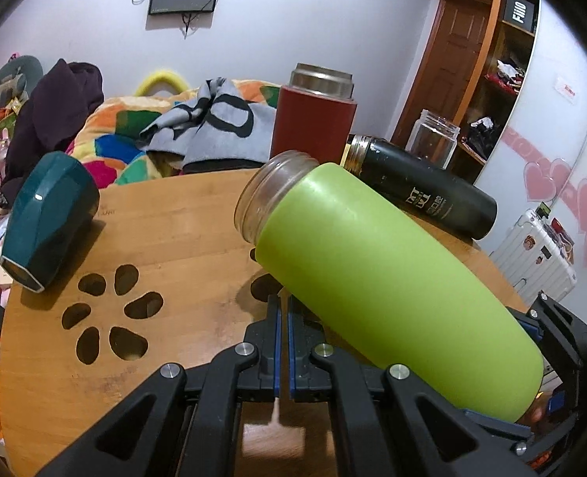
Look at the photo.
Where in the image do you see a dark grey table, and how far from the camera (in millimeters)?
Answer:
Not in this picture.
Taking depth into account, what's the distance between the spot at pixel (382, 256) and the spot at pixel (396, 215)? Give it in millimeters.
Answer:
Approximately 22 mm.
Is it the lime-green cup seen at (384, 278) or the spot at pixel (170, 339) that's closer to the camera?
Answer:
The lime-green cup seen at (384, 278).
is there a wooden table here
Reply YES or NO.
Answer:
YES.
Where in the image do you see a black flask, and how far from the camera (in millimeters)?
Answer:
(423, 187), 247 mm
